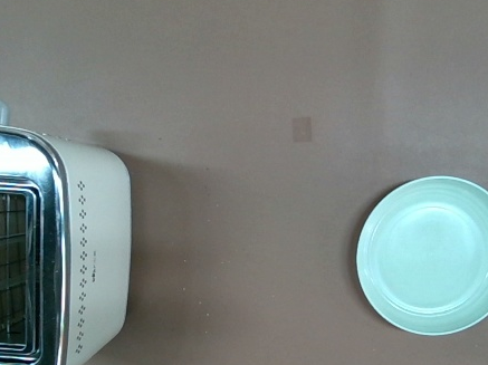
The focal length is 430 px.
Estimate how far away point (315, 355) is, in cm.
57.0
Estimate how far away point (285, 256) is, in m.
0.556
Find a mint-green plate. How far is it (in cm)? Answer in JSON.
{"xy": [437, 250], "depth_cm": 54.7}
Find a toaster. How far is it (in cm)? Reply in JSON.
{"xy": [42, 200], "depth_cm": 36.6}
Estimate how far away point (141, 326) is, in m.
0.567
